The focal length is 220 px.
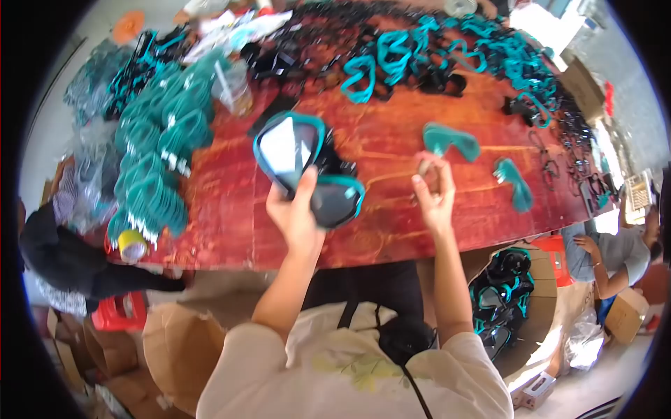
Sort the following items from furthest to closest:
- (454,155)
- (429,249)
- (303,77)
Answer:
(303,77) → (454,155) → (429,249)

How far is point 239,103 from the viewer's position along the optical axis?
46.3cm

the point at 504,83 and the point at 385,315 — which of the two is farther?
the point at 504,83

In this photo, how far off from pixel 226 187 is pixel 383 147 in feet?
1.25

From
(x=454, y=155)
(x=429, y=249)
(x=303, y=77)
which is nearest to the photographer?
(x=429, y=249)

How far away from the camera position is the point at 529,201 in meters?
0.45

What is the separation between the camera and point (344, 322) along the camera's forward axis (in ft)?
1.37

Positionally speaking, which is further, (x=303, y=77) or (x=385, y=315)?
(x=303, y=77)

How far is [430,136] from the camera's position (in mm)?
456

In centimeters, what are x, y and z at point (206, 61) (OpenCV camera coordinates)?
(-41.5, -45.2, 40.5)

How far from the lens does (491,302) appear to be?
58.3 cm

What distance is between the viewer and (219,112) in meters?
0.50

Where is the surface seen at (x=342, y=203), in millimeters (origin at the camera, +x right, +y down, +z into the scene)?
(-6, -15, 287)

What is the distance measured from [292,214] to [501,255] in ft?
2.48

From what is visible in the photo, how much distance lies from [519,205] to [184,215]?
2.849 feet

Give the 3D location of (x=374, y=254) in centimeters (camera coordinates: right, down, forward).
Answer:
(5.2, 7.8, 41.9)

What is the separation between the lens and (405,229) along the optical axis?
1.435 feet

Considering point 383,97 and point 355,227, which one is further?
point 383,97

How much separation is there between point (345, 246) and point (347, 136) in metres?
0.25

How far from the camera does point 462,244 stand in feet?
1.40

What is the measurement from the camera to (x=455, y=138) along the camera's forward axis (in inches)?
17.89

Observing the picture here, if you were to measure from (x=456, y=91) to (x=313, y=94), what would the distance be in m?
0.43

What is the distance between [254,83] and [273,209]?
463 millimetres
